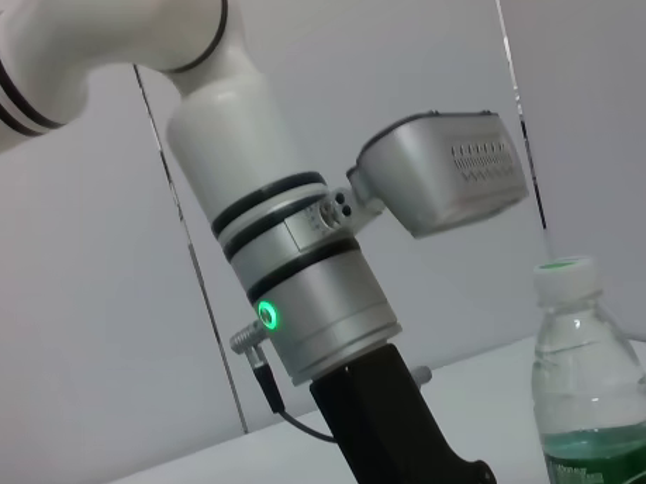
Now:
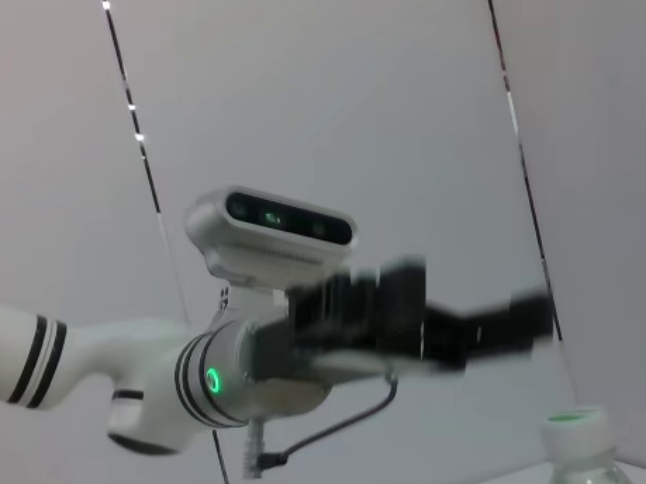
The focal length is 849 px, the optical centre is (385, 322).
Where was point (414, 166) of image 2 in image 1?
[398, 43]
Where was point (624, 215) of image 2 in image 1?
[608, 87]
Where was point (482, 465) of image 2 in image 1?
[469, 339]
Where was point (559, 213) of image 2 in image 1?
[543, 88]
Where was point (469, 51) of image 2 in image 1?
out of view
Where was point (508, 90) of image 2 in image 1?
out of view
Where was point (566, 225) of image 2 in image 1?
[550, 100]
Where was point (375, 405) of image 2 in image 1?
hidden
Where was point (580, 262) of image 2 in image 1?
[564, 137]
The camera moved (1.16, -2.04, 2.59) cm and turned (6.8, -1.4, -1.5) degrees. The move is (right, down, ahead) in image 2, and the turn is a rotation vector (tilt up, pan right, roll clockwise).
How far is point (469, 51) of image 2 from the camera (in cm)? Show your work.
In image 1: out of view, so can't triangulate
Estimated depth: about 92.6 cm
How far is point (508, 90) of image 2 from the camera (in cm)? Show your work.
In image 1: out of view, so can't triangulate
Estimated depth: about 93.5 cm
